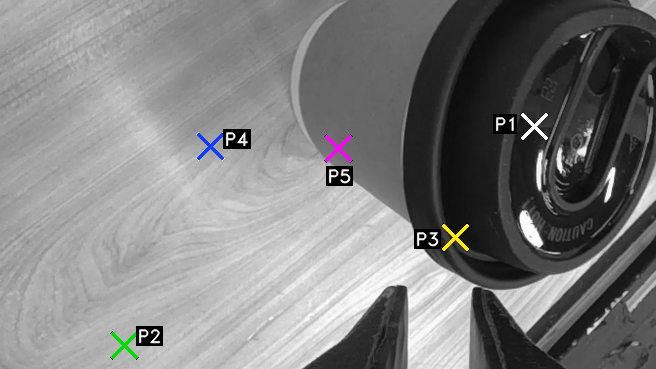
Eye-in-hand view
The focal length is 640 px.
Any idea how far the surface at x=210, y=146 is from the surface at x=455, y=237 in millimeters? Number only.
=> 99
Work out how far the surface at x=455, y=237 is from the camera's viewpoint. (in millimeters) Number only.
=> 154
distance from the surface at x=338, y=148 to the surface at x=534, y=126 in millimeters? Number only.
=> 70
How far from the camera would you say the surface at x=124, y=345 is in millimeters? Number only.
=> 224
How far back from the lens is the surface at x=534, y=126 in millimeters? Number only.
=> 143
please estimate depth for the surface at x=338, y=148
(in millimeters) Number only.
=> 197
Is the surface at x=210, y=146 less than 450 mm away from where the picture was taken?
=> yep
